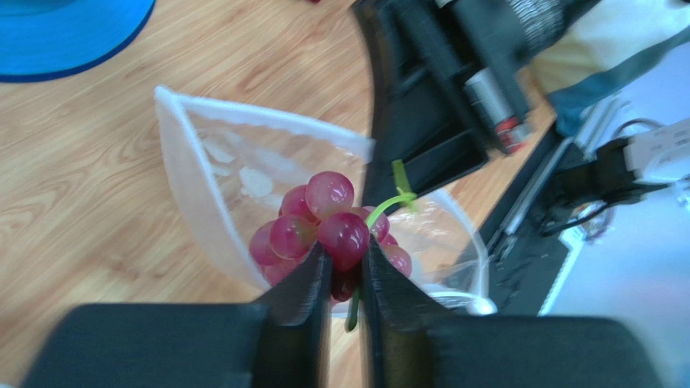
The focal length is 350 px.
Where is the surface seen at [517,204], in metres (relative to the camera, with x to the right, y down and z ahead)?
(0.270, 0.011, 0.561)

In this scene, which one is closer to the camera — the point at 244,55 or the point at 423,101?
the point at 423,101

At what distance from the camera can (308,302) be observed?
0.253 ft

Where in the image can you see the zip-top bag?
(218, 174)

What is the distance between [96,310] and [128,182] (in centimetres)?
39.0

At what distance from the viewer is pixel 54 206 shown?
33.5cm

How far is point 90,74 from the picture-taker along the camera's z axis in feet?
1.217

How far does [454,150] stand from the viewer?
0.632ft

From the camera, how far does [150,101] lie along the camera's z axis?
1.273 feet

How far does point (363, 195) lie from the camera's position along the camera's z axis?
0.208 meters

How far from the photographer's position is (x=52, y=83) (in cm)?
35.6

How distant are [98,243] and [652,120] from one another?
97.2cm

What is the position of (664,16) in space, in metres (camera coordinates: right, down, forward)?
(0.431, -0.247, 0.476)

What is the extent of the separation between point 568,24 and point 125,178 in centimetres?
39.8

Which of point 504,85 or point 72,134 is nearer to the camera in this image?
point 504,85

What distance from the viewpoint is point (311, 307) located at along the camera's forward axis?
73 mm

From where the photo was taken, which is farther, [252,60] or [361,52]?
[361,52]

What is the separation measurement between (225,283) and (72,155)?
20.0 cm
